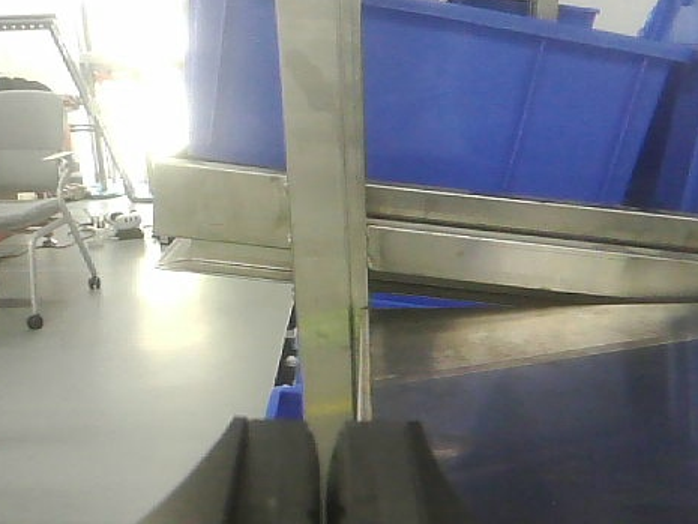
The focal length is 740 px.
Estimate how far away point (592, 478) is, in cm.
39.4
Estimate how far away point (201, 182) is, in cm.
65.5
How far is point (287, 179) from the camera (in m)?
0.61
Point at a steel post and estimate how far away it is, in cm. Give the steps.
Location: (323, 197)
Endpoints: (290, 221), (365, 217)
Size in the image = √((365 - 290)² + (221 - 217)²) = 75 px
Physical size ≈ 6.2 cm
Depth = focal length · physical size / size in the image = 740 · 6.2 / 75 = 61.2 cm
